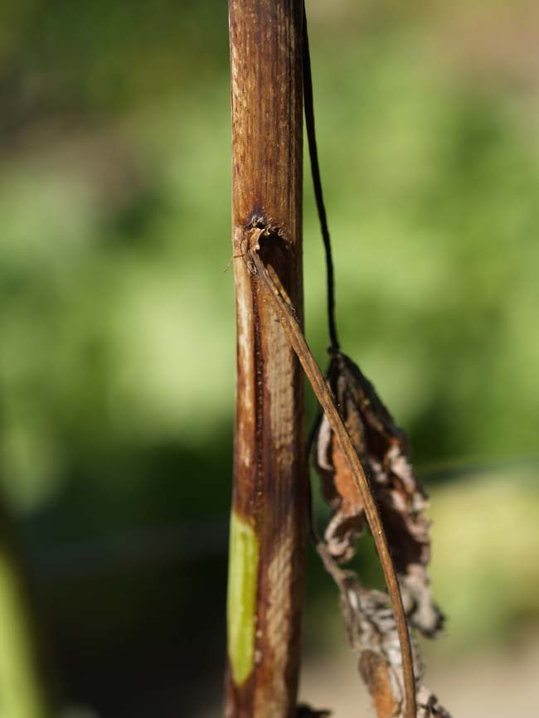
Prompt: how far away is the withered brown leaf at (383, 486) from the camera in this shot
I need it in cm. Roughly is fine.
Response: 18

